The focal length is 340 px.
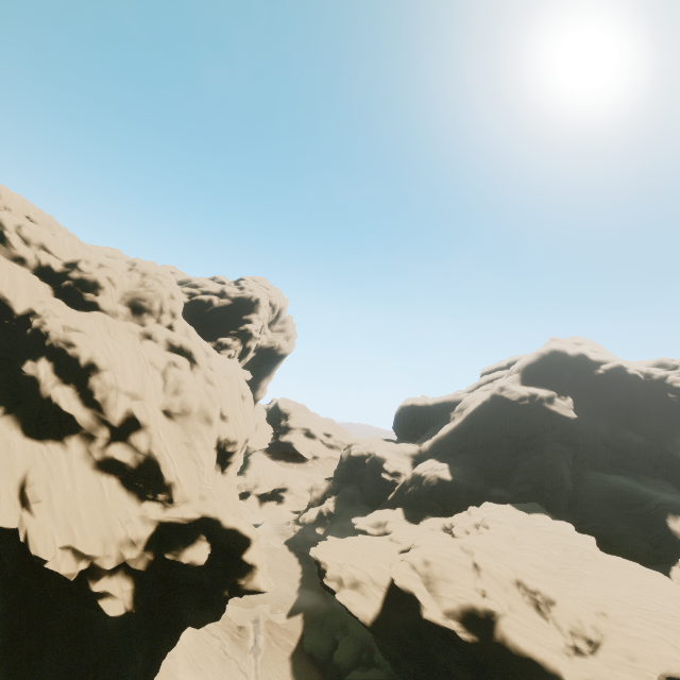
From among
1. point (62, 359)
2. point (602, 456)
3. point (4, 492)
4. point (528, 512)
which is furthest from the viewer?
point (602, 456)

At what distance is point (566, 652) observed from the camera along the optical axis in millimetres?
25234

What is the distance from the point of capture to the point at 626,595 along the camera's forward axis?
30.8 metres

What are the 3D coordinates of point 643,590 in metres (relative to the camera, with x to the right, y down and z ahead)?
(28.45, 23.47, 31.89)

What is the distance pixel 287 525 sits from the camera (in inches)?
2677

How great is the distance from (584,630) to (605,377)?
52.5 metres

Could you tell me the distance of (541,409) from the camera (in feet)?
193

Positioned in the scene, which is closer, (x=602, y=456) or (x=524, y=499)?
(x=524, y=499)

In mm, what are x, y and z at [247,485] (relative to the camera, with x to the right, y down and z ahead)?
(-20320, 31699, 74312)

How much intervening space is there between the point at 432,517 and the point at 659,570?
26046mm

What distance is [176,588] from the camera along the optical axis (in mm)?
23391

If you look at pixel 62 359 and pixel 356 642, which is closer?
pixel 62 359

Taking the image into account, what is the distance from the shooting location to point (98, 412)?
26.7 m

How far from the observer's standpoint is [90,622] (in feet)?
71.3

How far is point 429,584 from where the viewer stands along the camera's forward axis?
99.5ft

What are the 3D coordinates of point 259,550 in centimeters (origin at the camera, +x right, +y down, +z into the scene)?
(-659, 1733, 2794)

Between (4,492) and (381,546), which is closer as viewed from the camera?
(4,492)

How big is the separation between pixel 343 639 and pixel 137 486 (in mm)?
35707

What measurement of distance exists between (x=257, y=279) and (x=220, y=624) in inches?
2113

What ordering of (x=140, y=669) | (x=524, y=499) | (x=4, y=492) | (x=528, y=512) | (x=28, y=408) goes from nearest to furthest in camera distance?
(x=4, y=492)
(x=140, y=669)
(x=28, y=408)
(x=528, y=512)
(x=524, y=499)

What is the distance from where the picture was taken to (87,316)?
33.6 m

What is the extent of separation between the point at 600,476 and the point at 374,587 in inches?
1679

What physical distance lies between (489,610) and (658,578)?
21179 millimetres
